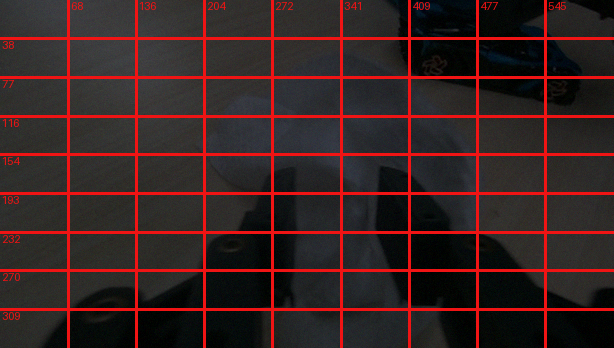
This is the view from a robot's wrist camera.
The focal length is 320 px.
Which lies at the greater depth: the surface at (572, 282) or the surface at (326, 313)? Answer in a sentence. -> Between the surface at (572, 282) and the surface at (326, 313), the greater distance from the camera belongs to the surface at (572, 282).
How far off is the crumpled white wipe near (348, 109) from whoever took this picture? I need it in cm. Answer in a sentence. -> The distance between the lens and the crumpled white wipe near (348, 109) is 10.2cm.
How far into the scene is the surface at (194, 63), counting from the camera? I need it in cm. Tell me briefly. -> The surface at (194, 63) sits 19.9cm from the camera.
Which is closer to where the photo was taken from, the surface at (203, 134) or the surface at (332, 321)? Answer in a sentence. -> Between the surface at (203, 134) and the surface at (332, 321), the one more in the foreground is the surface at (332, 321).
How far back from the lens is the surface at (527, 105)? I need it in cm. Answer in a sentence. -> Relative to the camera, the surface at (527, 105) sits at a depth of 22.9cm.
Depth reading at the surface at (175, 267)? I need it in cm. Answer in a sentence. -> From where the picture was taken, the surface at (175, 267) is about 12.1cm away.
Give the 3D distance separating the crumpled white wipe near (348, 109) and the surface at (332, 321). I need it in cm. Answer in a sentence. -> Measured in 3D, the distance from the crumpled white wipe near (348, 109) to the surface at (332, 321) is 7.7cm.
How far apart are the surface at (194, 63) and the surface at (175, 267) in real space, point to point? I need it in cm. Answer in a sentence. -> In the real scene, the surface at (194, 63) and the surface at (175, 267) are separated by 13.4cm, point to point.
